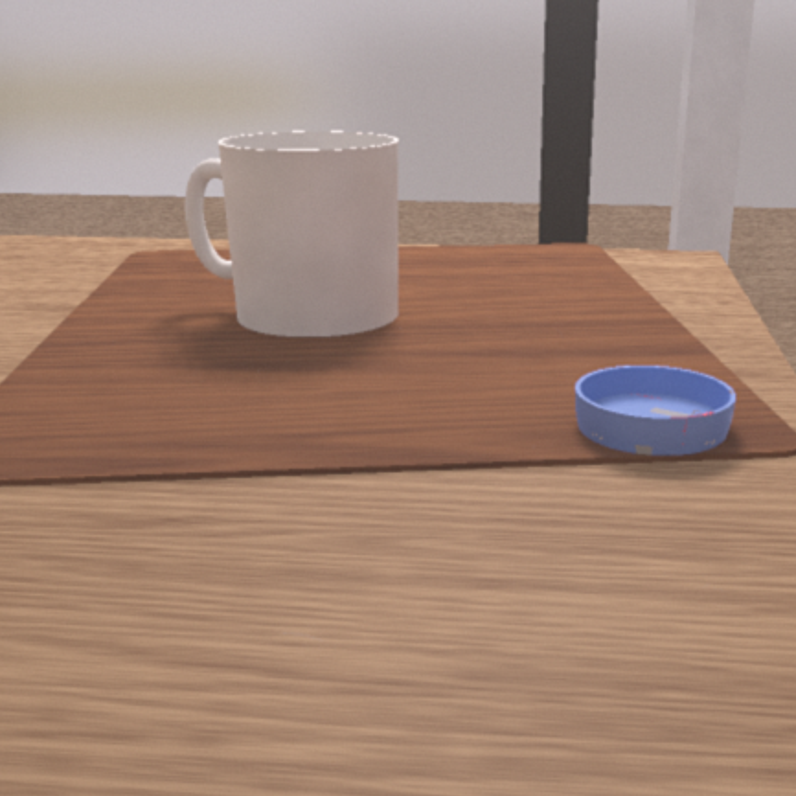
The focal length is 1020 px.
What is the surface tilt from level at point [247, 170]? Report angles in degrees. about 89°
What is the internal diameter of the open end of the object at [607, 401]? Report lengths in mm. about 59 mm
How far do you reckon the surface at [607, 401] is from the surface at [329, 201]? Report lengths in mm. about 178 mm
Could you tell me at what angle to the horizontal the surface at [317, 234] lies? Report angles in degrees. about 89°
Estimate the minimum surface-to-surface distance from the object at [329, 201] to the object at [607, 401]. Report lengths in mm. about 155 mm
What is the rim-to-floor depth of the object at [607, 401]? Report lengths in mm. about 12 mm
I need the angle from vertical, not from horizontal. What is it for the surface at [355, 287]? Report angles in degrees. about 1°
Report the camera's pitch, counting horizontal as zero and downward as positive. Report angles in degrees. about 20°
